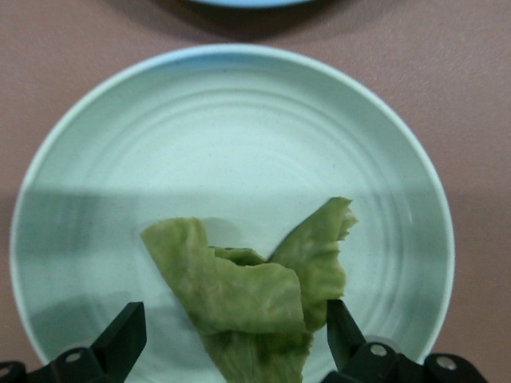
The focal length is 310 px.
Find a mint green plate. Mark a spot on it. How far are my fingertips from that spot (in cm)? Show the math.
Where the fingertips would meet: pixel (237, 305), depth ~ 16.4 cm
Mint green plate: pixel (238, 137), depth ~ 14.5 cm
Forward = object depth - fingertip depth = 14.5 - 16.4 = -1.9 cm
Right of the fingertips ~ 0.2 cm
Down from the fingertips ~ -8.6 cm
Total distance = sqrt(forward**2 + right**2 + down**2) = sqrt((-1.9)**2 + 0.2**2 + (-8.6)**2) = 8.8 cm
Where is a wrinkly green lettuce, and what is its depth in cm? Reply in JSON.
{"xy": [256, 309], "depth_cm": 12.7}
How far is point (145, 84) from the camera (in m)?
0.129
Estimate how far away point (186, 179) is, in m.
0.149
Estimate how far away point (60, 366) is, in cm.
9.8
